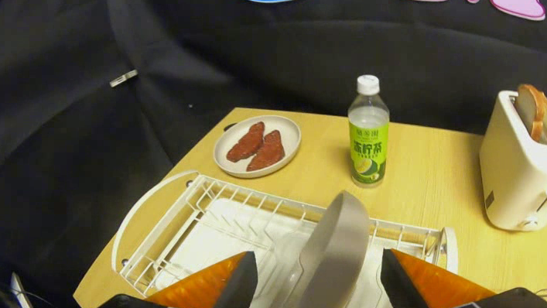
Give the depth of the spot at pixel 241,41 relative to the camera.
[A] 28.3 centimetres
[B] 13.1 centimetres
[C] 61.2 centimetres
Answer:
C
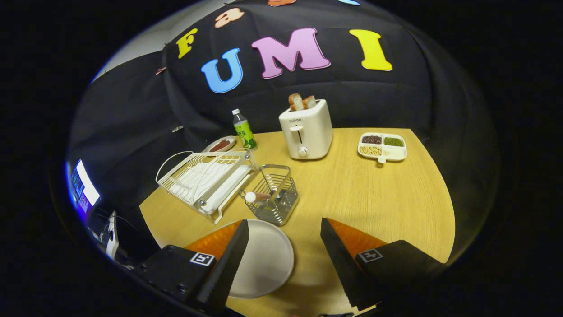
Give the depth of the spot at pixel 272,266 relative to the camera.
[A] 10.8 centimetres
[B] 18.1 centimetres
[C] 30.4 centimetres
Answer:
B
